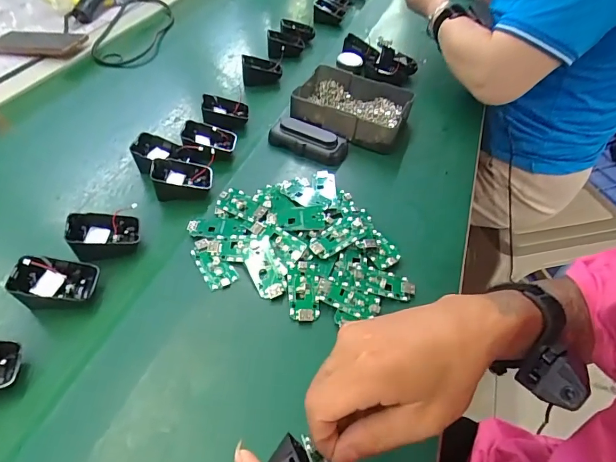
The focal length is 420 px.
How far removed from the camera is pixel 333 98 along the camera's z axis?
0.665m

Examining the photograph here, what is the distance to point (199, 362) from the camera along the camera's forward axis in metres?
0.364

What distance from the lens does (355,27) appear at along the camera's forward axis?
37.40 inches

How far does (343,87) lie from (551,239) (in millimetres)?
550

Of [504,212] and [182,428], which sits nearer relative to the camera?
[182,428]

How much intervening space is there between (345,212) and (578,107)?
1.599 feet

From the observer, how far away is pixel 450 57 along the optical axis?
687 millimetres

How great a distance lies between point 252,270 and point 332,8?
75.6 centimetres

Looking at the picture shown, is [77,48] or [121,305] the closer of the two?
[121,305]

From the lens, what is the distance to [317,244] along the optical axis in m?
0.451

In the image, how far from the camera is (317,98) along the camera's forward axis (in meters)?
0.658

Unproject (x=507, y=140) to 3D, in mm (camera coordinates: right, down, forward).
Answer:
(361, -164, 757)

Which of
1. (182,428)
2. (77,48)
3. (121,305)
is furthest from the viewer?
(77,48)

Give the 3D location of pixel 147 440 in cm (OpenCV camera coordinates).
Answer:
(-12.2, 16.0, 31.8)

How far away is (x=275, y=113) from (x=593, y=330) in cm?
62.3

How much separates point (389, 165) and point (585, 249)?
0.581 metres

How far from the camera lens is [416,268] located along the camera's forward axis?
0.454 m

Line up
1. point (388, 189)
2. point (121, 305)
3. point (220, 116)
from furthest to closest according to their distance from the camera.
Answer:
point (220, 116) > point (388, 189) > point (121, 305)

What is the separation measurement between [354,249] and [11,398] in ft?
1.116

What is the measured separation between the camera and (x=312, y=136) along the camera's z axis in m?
0.567

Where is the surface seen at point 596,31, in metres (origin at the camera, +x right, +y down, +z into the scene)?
(0.391, -0.272, 0.566)

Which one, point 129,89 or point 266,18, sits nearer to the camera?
point 129,89

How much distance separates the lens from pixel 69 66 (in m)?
0.757
